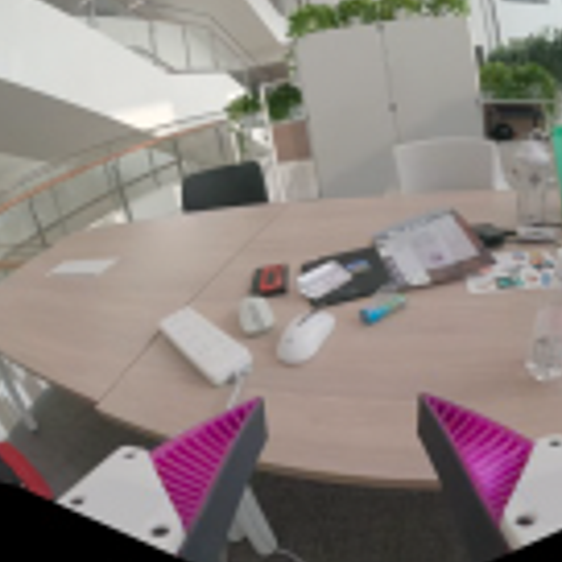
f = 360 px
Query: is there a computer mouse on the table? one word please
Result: yes
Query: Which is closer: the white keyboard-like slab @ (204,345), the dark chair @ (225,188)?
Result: The white keyboard-like slab.
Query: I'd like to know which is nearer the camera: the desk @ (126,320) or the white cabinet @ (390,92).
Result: The desk.
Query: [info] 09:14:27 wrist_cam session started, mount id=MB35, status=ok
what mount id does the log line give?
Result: the mount id in the log is MB35.
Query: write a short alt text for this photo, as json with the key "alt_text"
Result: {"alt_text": "a gripper with pink-lined fingers facing a wooden table scattered with small office items, with chairs and greenery behind"}
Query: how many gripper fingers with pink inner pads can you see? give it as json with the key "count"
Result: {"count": 2}
